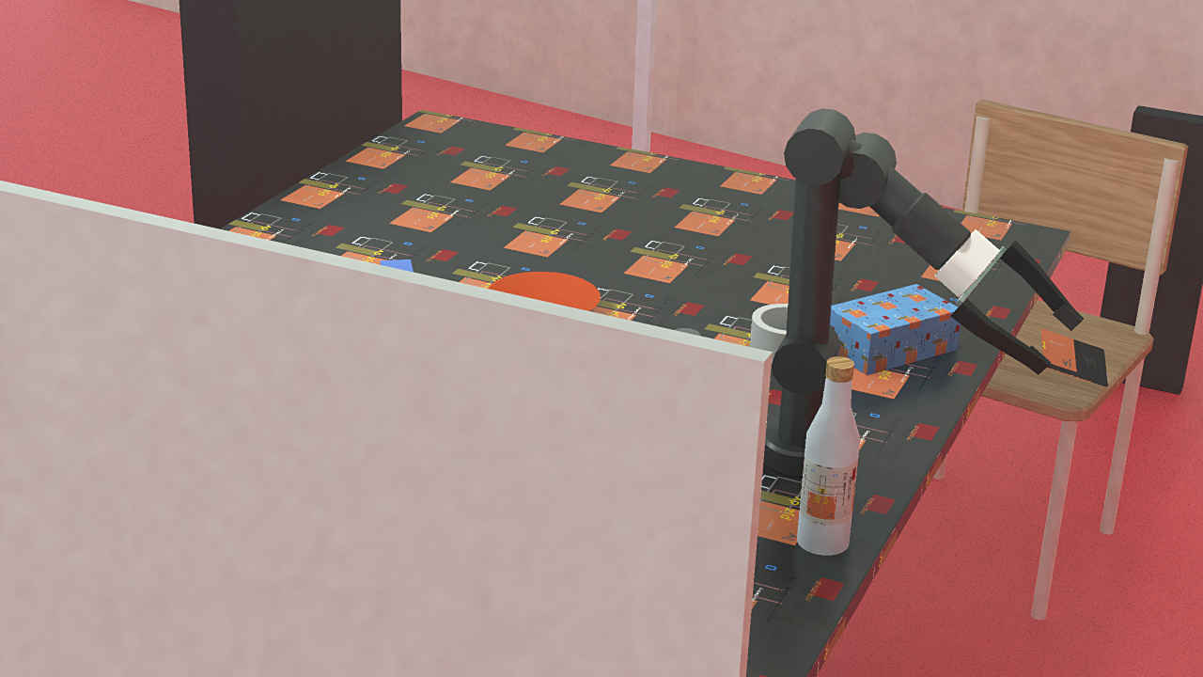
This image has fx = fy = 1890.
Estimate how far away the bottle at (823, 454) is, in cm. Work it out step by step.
Actual size ≈ 5.8 cm
Edge pixels: (804, 453), (857, 458)
Size in pixels = √((857 − 804)² + (458 − 453)²) = 53 px
Depth = focal length × actual size ÷ size in pixels = 1890 × 5.8 ÷ 53 = 206.8 cm
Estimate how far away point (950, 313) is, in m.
2.60
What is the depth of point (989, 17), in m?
5.23
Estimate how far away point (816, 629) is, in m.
2.02
